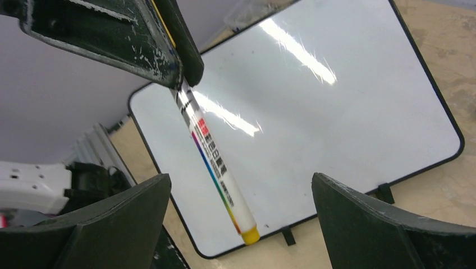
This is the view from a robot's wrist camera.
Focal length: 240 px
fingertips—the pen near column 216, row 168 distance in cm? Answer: 3.1
